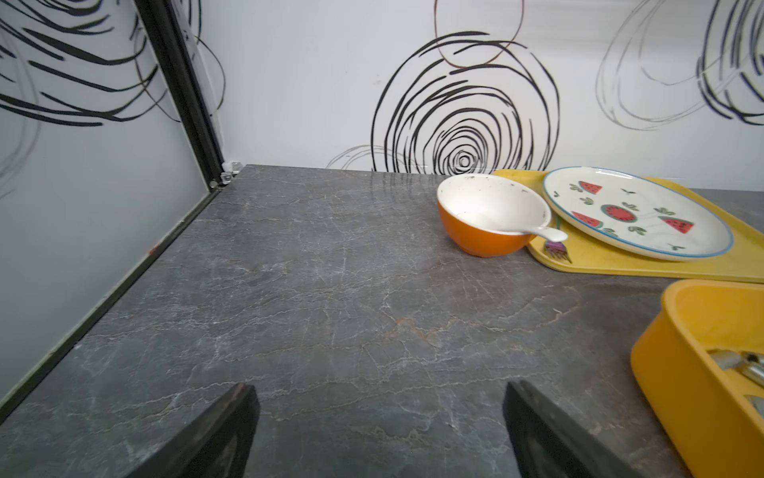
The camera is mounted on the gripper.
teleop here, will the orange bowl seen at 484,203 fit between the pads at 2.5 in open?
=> no
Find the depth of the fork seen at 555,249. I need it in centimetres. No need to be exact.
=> 31 cm or so.
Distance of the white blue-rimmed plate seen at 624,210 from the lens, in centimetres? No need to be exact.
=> Approximately 37 cm.
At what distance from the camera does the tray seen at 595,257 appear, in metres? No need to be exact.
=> Maybe 0.31 m.
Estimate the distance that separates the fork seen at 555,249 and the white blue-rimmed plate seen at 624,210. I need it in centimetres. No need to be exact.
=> It's about 16 cm.
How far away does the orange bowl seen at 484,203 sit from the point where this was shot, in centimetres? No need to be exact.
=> Depth: 34 cm.
